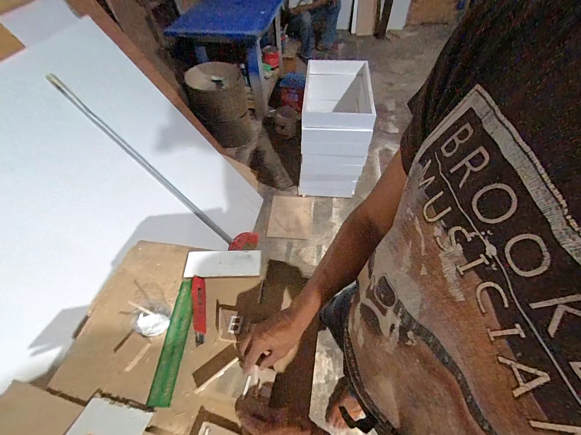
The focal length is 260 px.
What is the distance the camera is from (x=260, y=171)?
2344mm

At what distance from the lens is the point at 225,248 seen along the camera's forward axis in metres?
1.589

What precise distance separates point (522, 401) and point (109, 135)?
133.5 centimetres

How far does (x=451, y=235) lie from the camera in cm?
21.3

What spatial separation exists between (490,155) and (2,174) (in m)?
1.431

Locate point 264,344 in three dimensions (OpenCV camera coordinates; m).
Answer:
(-0.047, 0.234, 0.478)

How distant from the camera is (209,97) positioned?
2346 mm

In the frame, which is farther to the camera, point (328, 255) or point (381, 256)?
point (328, 255)

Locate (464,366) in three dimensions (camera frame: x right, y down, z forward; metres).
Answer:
(0.144, 0.123, 0.215)

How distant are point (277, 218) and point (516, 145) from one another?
1.739m

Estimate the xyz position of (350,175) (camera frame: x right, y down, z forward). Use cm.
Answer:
(41.3, -29.0, 178.8)

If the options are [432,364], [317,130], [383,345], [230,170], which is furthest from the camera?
[230,170]

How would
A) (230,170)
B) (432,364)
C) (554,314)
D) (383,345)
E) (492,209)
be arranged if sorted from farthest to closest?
(230,170), (383,345), (432,364), (492,209), (554,314)

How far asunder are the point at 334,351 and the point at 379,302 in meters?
1.139

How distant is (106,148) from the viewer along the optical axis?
1.070 metres

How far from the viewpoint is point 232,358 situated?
0.542 meters

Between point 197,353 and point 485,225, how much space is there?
58.5cm

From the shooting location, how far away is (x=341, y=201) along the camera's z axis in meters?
1.917

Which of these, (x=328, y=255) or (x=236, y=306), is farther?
(x=236, y=306)

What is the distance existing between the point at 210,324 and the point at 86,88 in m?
1.442

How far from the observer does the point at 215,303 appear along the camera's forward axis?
24.74 inches

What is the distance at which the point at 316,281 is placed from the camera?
1.518 ft

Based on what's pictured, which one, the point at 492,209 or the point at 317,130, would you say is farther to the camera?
the point at 317,130
